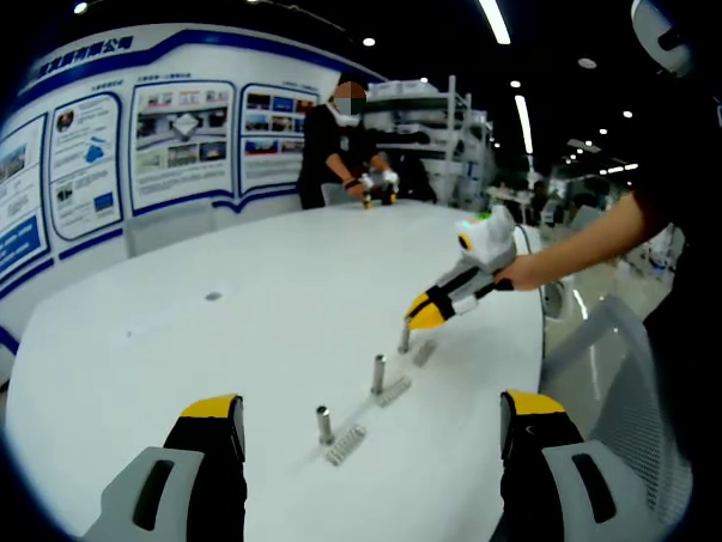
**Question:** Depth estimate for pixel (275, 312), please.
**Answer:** Roughly 44.0 cm.

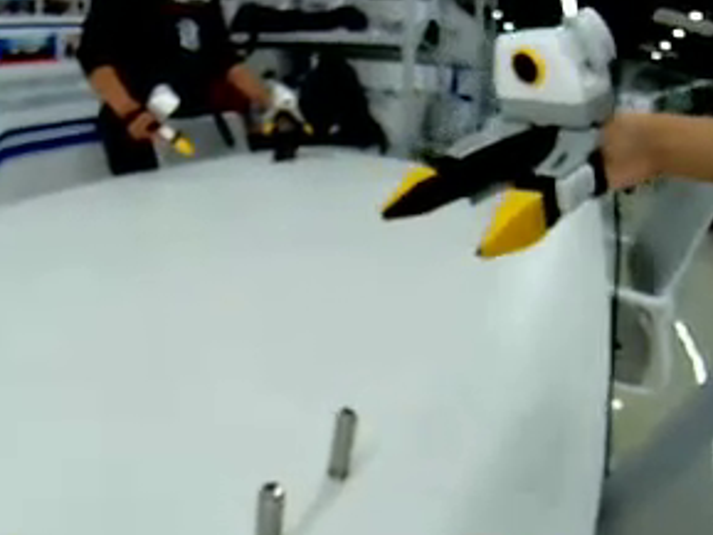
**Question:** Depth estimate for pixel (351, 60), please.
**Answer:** Roughly 255.7 cm.

